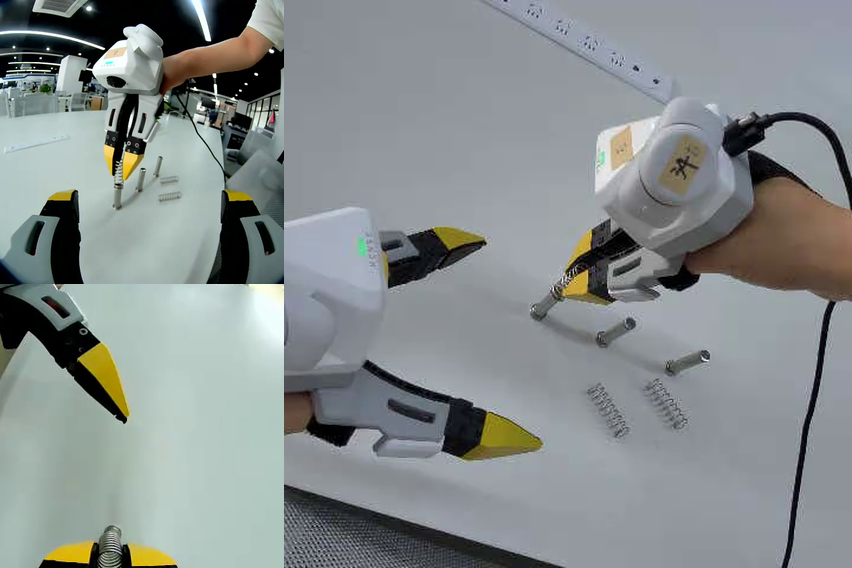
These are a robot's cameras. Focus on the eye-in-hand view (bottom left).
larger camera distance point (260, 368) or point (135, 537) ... Point (260, 368)
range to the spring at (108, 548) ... 9.4 cm
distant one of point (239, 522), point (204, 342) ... Point (204, 342)
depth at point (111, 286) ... 35.2 cm
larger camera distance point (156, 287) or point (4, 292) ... Point (156, 287)
